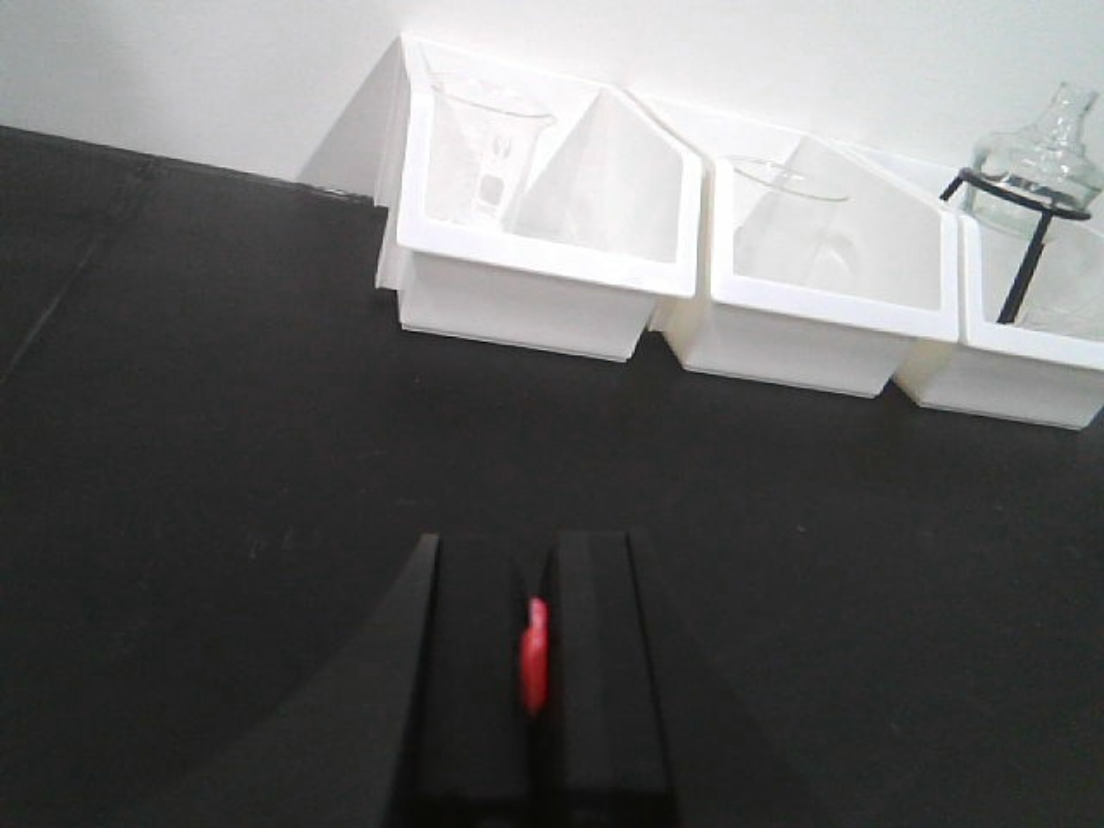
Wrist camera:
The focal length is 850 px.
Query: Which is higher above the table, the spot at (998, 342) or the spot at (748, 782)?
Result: The spot at (748, 782).
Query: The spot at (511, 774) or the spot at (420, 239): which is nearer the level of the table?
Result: The spot at (420, 239).
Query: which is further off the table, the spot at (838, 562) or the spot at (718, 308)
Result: The spot at (718, 308).
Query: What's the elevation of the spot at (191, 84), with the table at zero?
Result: About 50 millimetres.
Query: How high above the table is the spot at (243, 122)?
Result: About 32 millimetres.
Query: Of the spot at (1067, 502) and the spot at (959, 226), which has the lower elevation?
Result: The spot at (1067, 502).
